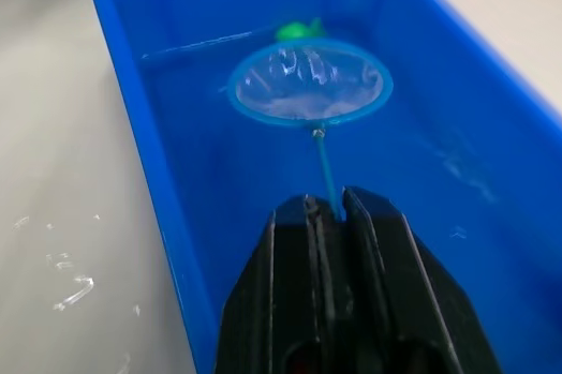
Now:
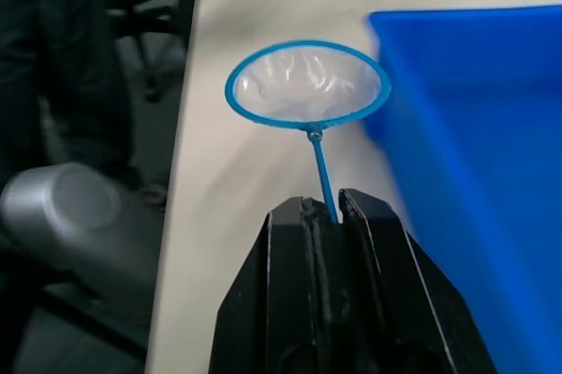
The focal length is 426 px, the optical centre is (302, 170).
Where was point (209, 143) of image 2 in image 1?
out of view
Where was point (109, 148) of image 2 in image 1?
out of view
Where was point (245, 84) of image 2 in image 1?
moved
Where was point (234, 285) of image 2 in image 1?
on the gripper
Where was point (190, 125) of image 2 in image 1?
out of view
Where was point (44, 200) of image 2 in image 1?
out of view
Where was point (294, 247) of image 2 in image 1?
on the gripper
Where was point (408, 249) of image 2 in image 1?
on the gripper
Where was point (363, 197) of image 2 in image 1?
on the gripper
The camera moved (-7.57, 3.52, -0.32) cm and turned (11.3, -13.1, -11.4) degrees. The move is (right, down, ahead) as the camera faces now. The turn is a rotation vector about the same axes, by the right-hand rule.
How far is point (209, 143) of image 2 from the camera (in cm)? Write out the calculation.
In image 1: out of view, so can't triangulate
Depth ≈ 31.9 cm
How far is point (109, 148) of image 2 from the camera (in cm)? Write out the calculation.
In image 1: out of view, so can't triangulate
Depth ≈ 95.4 cm
